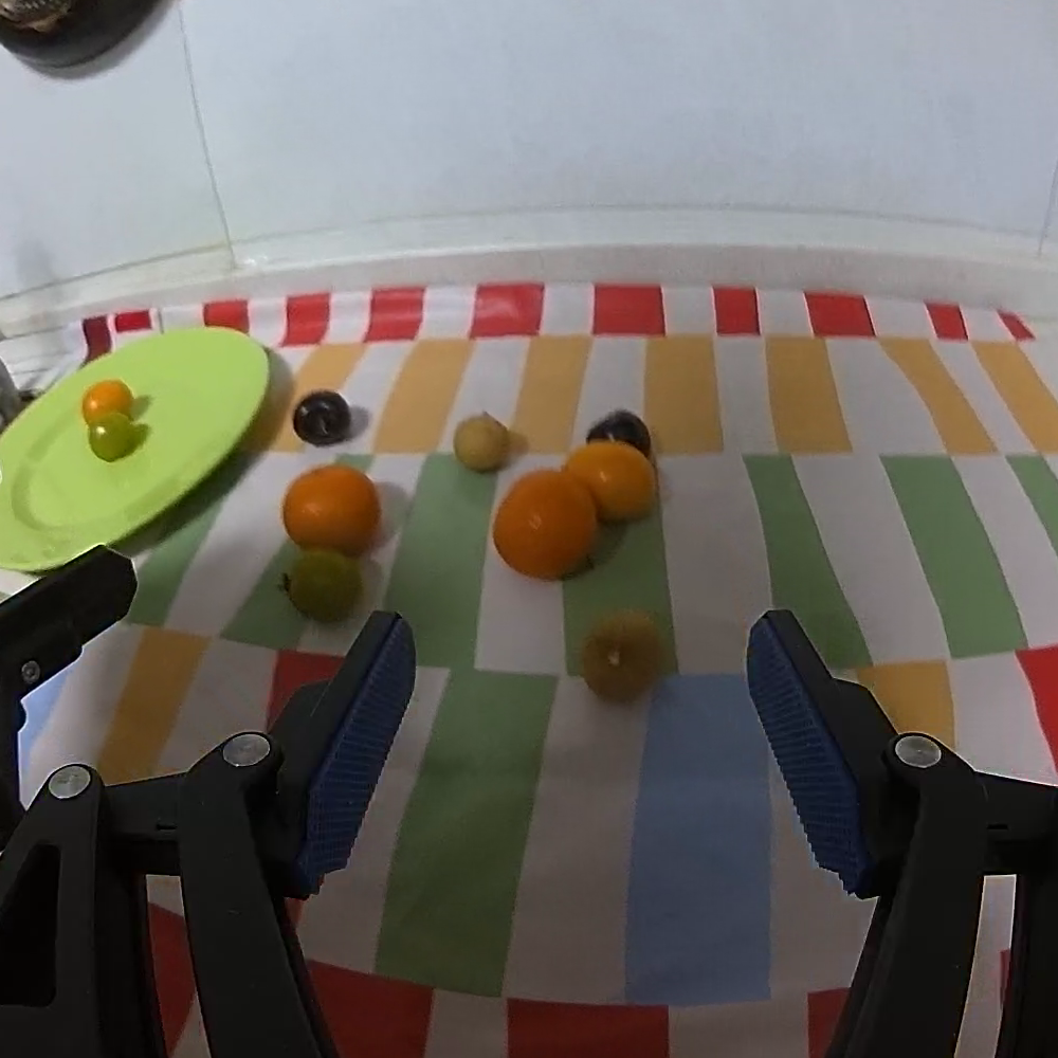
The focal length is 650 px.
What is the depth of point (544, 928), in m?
0.142
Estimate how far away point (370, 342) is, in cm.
38.9
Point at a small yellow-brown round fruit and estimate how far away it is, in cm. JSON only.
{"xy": [622, 653], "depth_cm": 19.0}
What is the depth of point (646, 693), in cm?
20.1
